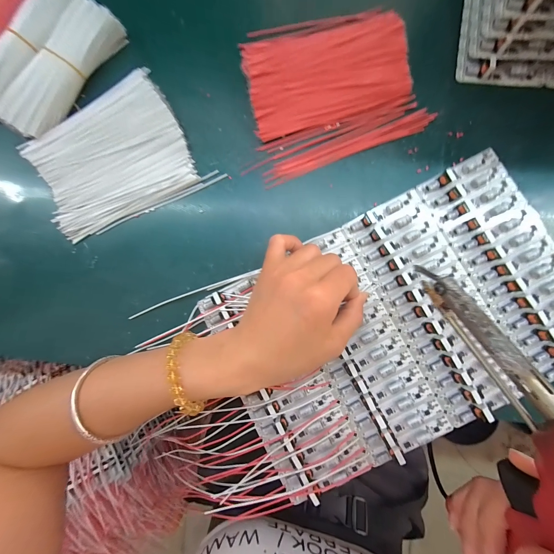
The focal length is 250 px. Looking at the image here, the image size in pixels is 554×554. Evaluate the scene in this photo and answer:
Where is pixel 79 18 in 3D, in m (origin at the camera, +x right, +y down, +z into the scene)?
(-0.193, -0.252, 0.248)

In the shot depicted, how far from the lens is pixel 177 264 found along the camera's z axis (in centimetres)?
25.0

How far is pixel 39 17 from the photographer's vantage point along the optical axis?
0.814 feet

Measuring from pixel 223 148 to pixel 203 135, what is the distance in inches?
0.99

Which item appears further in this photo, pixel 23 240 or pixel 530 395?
pixel 23 240

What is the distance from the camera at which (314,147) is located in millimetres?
246

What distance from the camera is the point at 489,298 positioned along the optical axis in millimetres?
218

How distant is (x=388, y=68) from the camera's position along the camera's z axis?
0.23 m

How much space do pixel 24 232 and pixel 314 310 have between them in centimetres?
31.1

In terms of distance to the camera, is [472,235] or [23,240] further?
[23,240]

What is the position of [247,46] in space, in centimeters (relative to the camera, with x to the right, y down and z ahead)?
(-2.9, -23.3, 25.6)

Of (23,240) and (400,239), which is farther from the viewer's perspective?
(23,240)

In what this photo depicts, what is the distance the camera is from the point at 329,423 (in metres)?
0.22

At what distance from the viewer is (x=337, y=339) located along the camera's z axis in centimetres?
17.9

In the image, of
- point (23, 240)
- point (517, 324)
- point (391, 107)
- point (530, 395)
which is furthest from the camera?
point (23, 240)

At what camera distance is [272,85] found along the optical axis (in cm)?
23.9

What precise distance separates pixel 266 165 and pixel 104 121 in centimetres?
17.2

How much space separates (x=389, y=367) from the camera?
0.699 feet

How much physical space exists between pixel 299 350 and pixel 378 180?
0.17 m

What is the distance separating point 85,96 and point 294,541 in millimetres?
480

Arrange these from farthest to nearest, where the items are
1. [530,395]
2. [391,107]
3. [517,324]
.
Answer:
[391,107] > [517,324] > [530,395]

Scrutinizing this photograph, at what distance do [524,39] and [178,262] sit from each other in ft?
1.18

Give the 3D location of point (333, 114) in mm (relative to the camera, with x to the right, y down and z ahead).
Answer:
(54, -156, 243)
